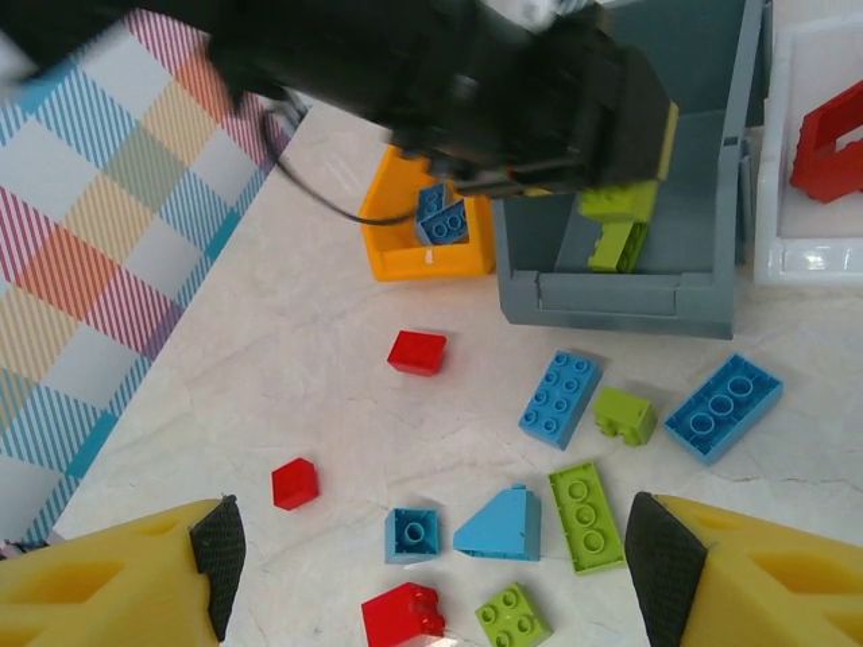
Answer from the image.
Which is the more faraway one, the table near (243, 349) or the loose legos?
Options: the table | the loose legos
the table
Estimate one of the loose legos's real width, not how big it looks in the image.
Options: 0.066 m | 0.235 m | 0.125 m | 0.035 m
0.035 m
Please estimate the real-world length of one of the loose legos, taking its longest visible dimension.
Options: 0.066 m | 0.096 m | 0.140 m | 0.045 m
0.066 m
